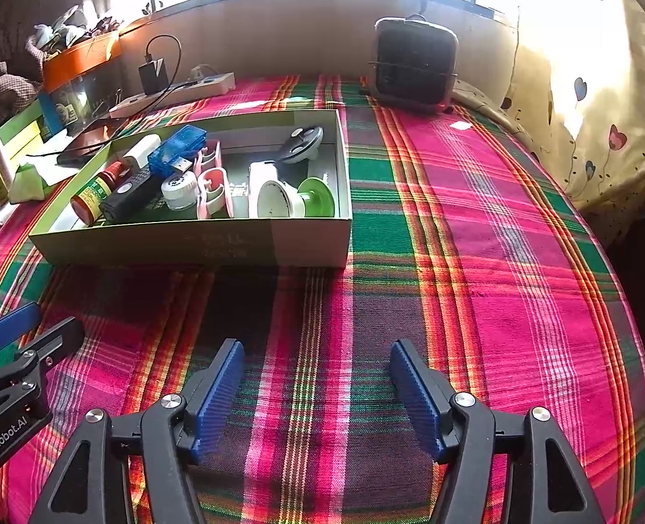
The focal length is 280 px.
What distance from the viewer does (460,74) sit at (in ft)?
1.419

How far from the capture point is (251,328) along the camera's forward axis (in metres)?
0.130

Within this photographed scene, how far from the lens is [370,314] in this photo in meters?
0.136

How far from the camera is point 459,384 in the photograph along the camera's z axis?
0.362 ft

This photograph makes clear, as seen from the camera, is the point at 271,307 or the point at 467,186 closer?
the point at 271,307

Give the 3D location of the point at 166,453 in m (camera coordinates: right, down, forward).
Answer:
(-0.038, 0.046, 0.048)

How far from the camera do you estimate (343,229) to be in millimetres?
132

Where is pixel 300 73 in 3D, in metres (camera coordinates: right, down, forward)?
(-0.041, -0.385, 0.480)

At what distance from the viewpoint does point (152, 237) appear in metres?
0.133

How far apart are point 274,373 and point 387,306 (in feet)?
0.211

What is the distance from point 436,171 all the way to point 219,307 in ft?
0.677

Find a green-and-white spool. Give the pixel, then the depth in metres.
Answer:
(294, 198), 0.134 metres

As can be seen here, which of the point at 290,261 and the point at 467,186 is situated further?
the point at 467,186

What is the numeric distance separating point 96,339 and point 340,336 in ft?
0.460

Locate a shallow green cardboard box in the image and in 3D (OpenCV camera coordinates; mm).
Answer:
[207,251], at (-61, -6, 142)

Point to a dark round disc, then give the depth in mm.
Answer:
(303,143), 205 mm

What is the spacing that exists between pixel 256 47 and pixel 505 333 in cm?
62.6

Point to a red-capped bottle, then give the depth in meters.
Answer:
(95, 191), 0.168 meters

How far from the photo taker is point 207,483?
81 mm

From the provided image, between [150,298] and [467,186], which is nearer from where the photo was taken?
[150,298]

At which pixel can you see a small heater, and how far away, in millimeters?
(413, 66), 287 millimeters

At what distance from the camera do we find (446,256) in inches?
6.34

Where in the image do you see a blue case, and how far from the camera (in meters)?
(177, 145), 0.184 meters
